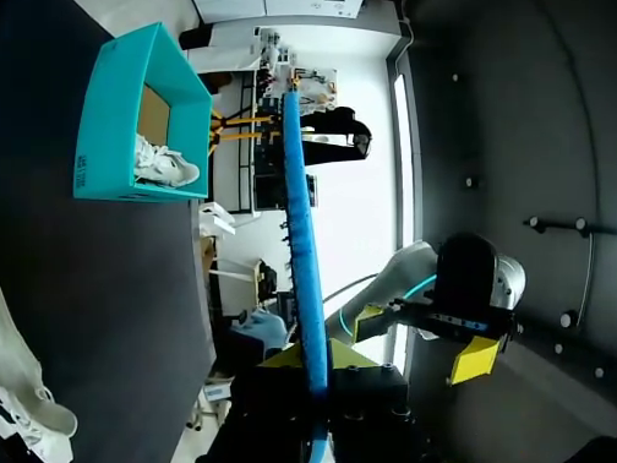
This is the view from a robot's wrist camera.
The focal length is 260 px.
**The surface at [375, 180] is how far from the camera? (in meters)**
3.294m.

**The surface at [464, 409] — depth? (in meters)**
2.506m.

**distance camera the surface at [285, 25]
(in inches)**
93.5in.

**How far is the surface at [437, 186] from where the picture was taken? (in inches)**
115.8in.

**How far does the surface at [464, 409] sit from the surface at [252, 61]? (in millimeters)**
5205mm.

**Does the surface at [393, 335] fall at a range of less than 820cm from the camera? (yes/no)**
Yes.

